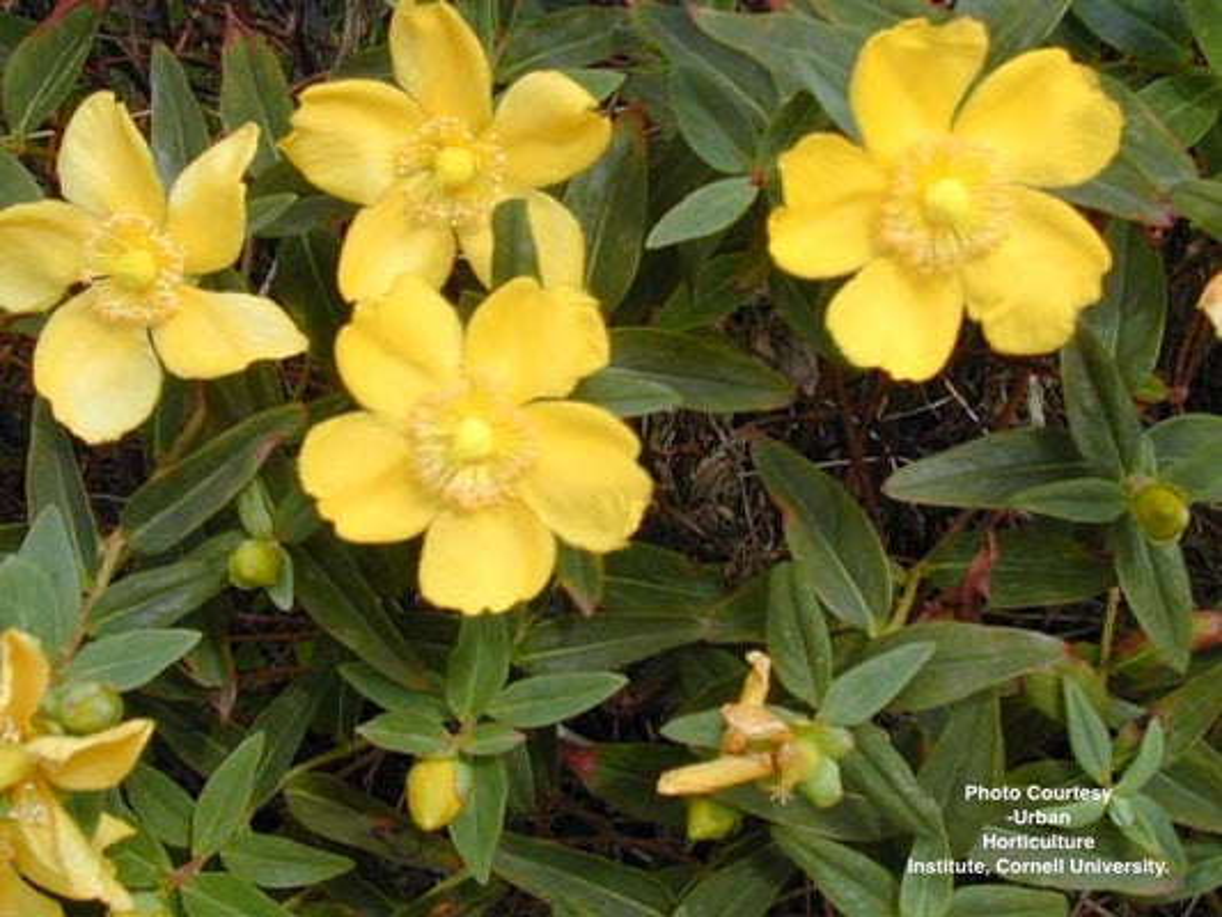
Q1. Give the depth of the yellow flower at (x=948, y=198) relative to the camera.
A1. 38.7 centimeters

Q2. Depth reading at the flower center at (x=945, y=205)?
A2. 38.7 centimeters

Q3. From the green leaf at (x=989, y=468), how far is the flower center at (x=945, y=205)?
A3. 5.0 centimeters

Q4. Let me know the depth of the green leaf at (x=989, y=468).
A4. 41.7 centimeters

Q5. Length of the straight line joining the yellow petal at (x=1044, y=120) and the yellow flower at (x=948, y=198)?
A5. 1.9 centimeters

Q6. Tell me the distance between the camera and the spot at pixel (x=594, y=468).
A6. 39.0 centimeters

